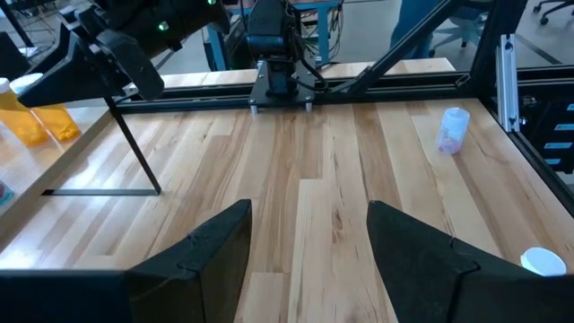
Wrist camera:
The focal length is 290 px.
[request] Which is it in the photo: is the yellowish bottle near (52, 115) to the left or to the right of the white cap near (541, 260)?
1. right 2. left
[reply] 2. left
[request] With respect to the picture, does the white cap near (541, 260) head down or up to reach the yellowish bottle near (52, 115)?
1. up 2. down
[reply] 1. up
